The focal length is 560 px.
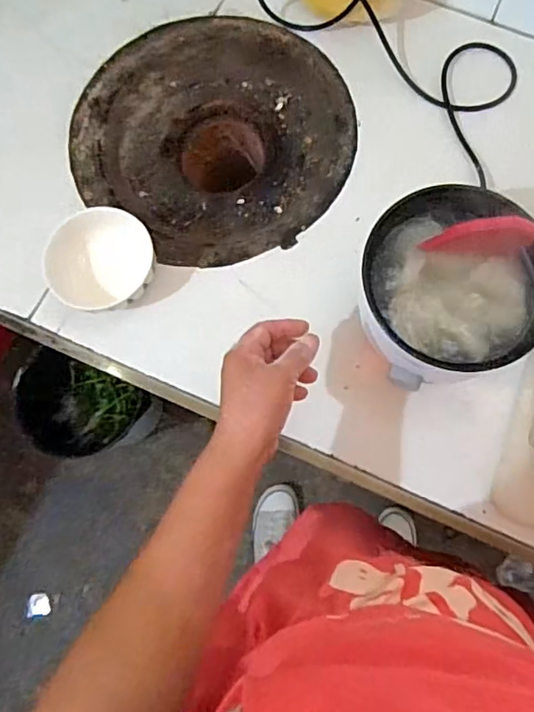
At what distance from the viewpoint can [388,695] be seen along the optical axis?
0.817 feet

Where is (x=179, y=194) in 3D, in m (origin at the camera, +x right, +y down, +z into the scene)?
(-0.114, -0.212, 0.726)

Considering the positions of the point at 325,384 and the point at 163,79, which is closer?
the point at 325,384

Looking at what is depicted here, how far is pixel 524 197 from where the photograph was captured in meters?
0.766

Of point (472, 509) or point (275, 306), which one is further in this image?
point (275, 306)

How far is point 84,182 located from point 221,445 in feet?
1.370

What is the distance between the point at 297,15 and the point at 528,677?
0.742 m

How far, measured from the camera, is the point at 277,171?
69.5 centimetres

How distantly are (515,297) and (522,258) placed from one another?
3.9cm

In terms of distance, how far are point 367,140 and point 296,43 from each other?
0.576ft

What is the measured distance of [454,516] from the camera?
0.572m

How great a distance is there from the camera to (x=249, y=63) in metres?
0.729

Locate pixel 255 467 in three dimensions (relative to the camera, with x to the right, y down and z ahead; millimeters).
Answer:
(-7, 79, 424)

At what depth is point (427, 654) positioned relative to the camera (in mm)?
300

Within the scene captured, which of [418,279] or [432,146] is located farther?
[432,146]

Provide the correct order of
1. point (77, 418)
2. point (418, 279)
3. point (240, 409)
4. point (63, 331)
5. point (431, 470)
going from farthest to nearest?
1. point (77, 418)
2. point (63, 331)
3. point (431, 470)
4. point (418, 279)
5. point (240, 409)

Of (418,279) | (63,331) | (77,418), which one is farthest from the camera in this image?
(77,418)

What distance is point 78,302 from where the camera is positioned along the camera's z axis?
1.953 feet

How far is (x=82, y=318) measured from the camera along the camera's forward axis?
637 mm

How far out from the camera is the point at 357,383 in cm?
60.5

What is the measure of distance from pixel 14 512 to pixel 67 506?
0.125 m

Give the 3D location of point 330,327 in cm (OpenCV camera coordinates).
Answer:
(7.1, -3.3, 61.9)

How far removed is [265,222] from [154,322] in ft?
0.577
